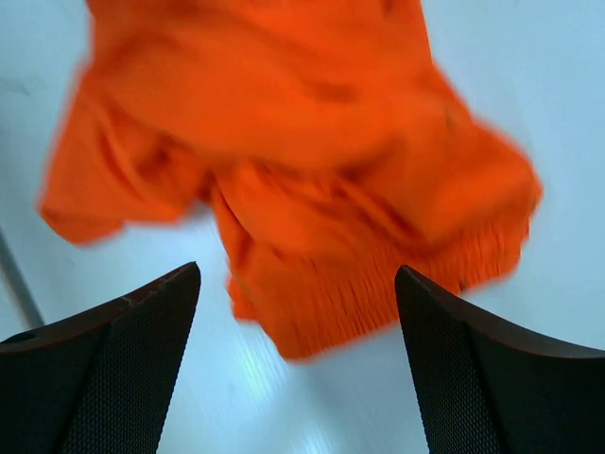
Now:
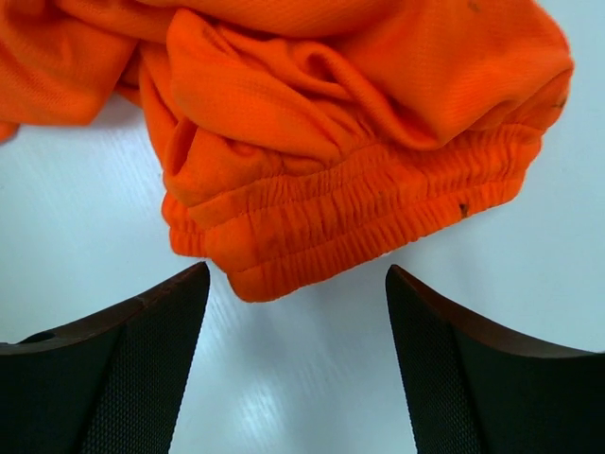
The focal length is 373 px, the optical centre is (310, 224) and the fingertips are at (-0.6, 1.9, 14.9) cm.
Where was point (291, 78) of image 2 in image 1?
[320, 203]
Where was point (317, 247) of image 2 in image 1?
[338, 320]
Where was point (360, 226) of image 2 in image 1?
[374, 304]
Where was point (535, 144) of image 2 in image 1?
[521, 232]
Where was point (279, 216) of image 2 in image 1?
[313, 299]
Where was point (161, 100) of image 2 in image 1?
[227, 206]
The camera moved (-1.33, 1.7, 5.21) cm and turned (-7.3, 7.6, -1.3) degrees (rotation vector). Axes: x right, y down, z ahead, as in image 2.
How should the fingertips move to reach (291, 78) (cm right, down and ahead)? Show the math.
In image 1: (320, 203)
Lens distortion: small
With the camera's turn undone = (320, 203) rotated by (7.3, -7.6, 1.3) degrees = (271, 154)
Parallax in y = 154 − 78 = 76 px
Pixels from centre = 154 − 224 = -70 px
Depth = (focal length × move down − pixels from centre × move ahead) ÷ parallax = (373 × 1.7 − (-70) × 5.21) ÷ 76 = (634.1 − (-364.7)) ÷ 76 = 998.8 ÷ 76 = 13.1 cm
Right of the camera = (x − centre x) × depth ÷ focal length = (291 − 310) × 13.1 ÷ 373 = -0.7 cm
Down from the camera = (y − centre y) × depth ÷ focal length = (78 − 224) × 13.1 ÷ 373 = -5.1 cm
From the fingertips = (right, down, depth) − fingertips = (-0.7, -5.1, 13.1) − (-0.6, 1.9, 14.9) = (-0.1, -7.0, -1.8) cm
Is that point where the fingertips would close? no
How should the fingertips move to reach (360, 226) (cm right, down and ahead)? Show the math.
In image 1: (374, 304)
Lens distortion: small
With the camera's turn undone = (374, 304) rotated by (7.3, -7.6, 1.3) degrees = (322, 255)
Parallax in x = 322 − 360 = -38 px
Pixels from centre = 322 − 310 = 12 px
Depth = (focal length × move right − pixels from centre × move ahead) ÷ parallax = (373 × (-1.33) − 12 × 5.21) ÷ (-38) = (-496.09 − 62.52) ÷ (-38) = -558.61 ÷ (-38) = 14.7 cm
Right of the camera = (x − centre x) × depth ÷ focal length = (360 − 310) × 14.7 ÷ 373 = 2.0 cm
Down from the camera = (y − centre y) × depth ÷ focal length = (226 − 224) × 14.7 ÷ 373 = 0.1 cm
From the fingertips = (right, down, depth) − fingertips = (2.0, 0.1, 14.7) − (-0.6, 1.9, 14.9) = (2.6, -1.8, -0.2) cm
Is that point where the fingertips would close? maybe
